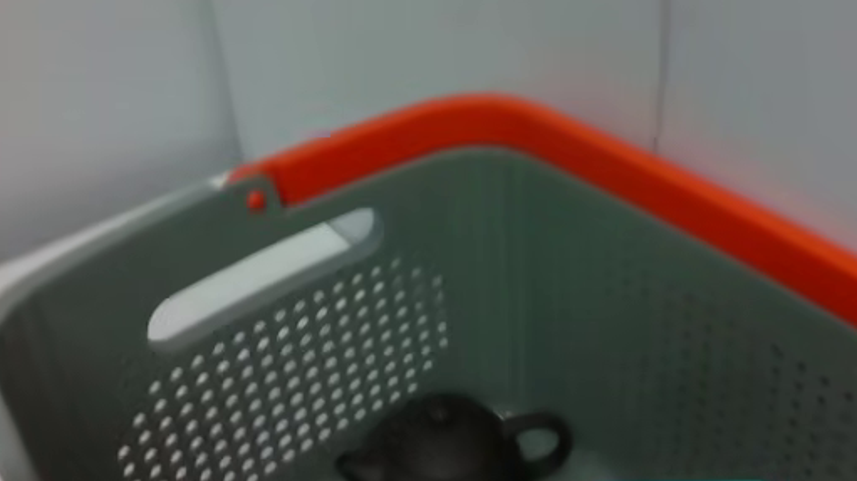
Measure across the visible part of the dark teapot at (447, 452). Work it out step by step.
Actual span ≈ 11.4 cm
Edges: (344, 452), (569, 452)
Span in pixels = 569 - 344 = 225 px
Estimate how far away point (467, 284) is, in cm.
51.1
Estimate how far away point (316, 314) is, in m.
0.469
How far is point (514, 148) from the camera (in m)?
0.469
